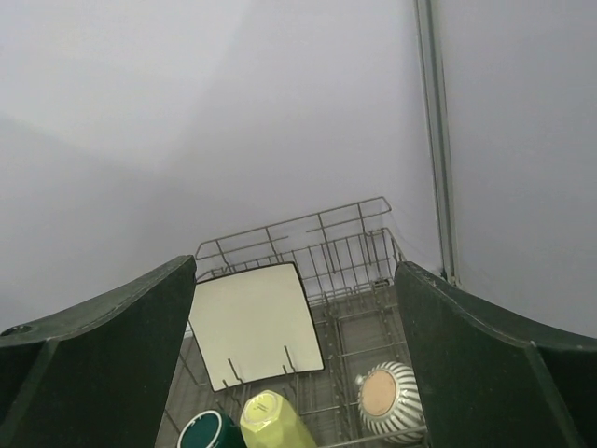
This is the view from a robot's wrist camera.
Prompt: Which one's further back, the surface at (376,273) or the surface at (192,157)?
Response: The surface at (376,273)

Prompt: The surface at (245,212) is how far from the surface at (165,194)?
Response: Approx. 17.2 centimetres

Prompt: Give the depth of the surface at (165,194) relative to the camera.
Response: Approx. 76.8 centimetres

Prompt: Which of the two, the surface at (62,264) or the surface at (358,112), is further from the camera?
Response: The surface at (62,264)

